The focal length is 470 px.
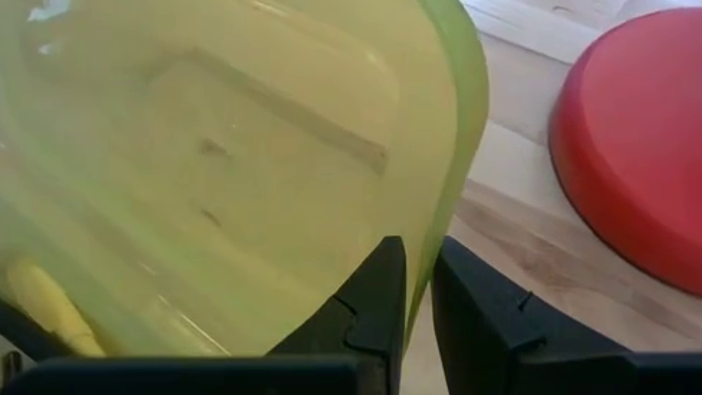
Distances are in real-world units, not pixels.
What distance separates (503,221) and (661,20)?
0.422ft

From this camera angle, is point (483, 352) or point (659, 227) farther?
point (659, 227)

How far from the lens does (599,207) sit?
0.189 m

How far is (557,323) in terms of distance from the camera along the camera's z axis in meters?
0.064

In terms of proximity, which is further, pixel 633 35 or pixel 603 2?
pixel 603 2

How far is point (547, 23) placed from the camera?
26.2 centimetres

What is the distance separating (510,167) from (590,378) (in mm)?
192

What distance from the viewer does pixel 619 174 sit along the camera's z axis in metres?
0.181

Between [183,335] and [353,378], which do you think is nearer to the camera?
[353,378]

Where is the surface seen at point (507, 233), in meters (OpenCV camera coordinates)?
(0.070, 0.016, 0.205)

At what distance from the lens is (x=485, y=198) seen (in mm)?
215

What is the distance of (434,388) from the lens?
0.590ft

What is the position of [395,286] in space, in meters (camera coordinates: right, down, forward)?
(0.008, 0.015, 0.079)

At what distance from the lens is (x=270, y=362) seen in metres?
0.035

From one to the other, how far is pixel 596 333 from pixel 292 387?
1.79 inches

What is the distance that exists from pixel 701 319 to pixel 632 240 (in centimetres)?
4.0

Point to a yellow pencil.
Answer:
(55, 306)

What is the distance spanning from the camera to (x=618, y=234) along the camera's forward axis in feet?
0.609
